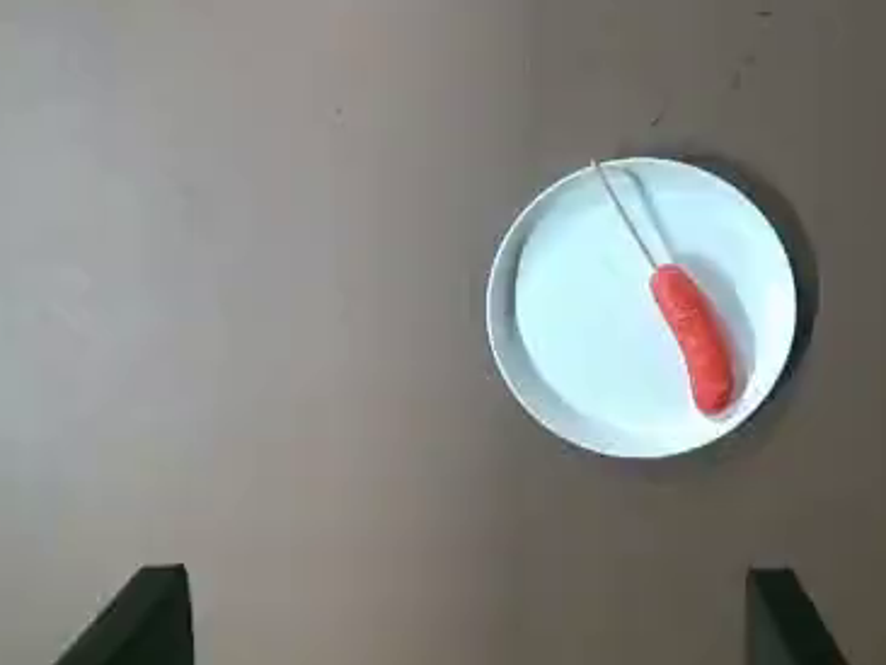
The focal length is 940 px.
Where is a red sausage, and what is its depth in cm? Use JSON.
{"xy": [686, 310], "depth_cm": 54.5}
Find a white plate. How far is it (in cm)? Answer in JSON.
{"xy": [584, 347], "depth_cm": 57.8}
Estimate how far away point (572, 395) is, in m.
0.58
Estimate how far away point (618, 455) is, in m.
0.57
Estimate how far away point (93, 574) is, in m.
0.64
